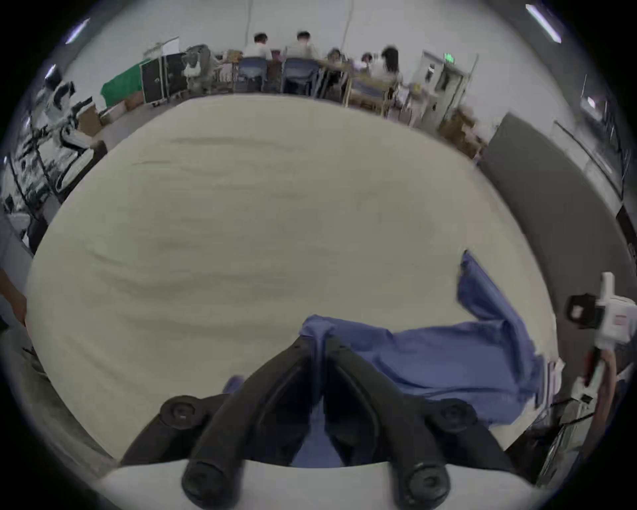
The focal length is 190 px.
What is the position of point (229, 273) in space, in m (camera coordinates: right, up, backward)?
(-0.123, -0.025, -0.241)

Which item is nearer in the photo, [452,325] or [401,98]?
[452,325]

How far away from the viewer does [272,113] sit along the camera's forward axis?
0.60m

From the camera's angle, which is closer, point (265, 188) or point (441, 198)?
point (265, 188)

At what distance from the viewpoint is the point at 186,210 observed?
281mm

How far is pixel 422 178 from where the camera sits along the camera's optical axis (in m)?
0.50

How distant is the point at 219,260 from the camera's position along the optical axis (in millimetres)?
248

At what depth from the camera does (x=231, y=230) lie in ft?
0.91

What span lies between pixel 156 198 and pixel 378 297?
0.46 m

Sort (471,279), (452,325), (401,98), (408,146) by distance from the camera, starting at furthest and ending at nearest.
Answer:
(401,98) → (408,146) → (471,279) → (452,325)

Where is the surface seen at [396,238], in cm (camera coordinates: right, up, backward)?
(14.5, 3.2, -33.2)

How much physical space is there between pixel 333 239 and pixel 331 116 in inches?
27.75

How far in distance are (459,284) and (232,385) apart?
0.41 m

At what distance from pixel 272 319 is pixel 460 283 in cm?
34.8

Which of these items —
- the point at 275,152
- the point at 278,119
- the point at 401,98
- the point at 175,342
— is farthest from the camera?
the point at 401,98

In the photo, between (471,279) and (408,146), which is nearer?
(471,279)

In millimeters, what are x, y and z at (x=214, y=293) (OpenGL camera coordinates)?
(-138, -50, -222)

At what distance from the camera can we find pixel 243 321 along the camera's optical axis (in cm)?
21.2

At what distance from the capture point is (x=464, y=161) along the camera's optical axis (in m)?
0.86

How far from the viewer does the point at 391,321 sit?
9.65 inches

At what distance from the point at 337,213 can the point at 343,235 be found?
0.05 metres

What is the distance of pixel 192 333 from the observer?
0.19 m

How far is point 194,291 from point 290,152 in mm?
386
